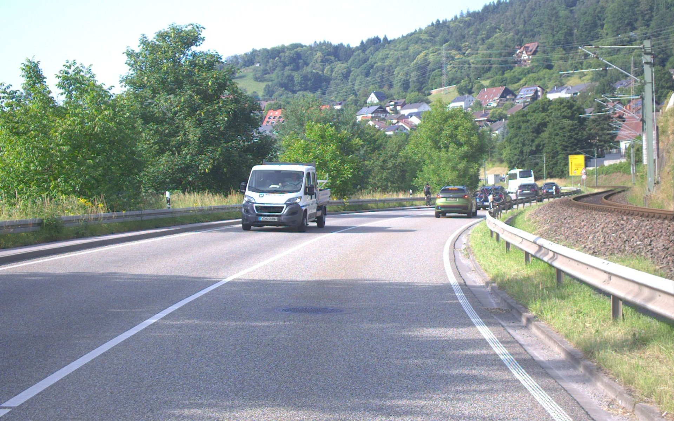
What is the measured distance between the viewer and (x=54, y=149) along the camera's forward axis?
35.6m

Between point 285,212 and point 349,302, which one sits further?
point 285,212

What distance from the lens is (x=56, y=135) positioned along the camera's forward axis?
3647 centimetres

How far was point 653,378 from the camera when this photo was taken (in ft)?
29.6

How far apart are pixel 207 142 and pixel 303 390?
45.2 m

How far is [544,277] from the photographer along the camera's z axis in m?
17.9

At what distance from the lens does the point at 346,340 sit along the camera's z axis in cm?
1209

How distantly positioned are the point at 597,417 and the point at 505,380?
4.94 feet

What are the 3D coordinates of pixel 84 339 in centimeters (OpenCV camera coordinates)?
(-245, 130, 1180)

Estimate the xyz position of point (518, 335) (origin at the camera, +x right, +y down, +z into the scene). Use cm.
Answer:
(198, 139, 1296)

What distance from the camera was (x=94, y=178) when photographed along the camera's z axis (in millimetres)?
35945

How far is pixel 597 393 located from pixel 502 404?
1.09 metres

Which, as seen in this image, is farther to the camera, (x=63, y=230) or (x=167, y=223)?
(x=167, y=223)

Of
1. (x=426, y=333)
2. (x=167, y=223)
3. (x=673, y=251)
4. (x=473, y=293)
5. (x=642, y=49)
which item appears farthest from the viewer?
(x=642, y=49)

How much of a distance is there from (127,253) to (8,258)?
14.2ft

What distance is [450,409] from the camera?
8.43m

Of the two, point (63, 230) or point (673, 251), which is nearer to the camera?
point (673, 251)

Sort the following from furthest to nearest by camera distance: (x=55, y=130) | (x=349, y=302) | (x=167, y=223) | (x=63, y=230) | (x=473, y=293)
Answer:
(x=167, y=223) → (x=55, y=130) → (x=63, y=230) → (x=473, y=293) → (x=349, y=302)

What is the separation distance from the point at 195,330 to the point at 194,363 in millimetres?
2266

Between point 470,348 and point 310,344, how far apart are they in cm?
156

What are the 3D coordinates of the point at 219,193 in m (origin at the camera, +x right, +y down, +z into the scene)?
(-4.68, -0.50, 48.67)

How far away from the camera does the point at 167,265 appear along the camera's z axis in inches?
884

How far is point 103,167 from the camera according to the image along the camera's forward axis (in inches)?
1432
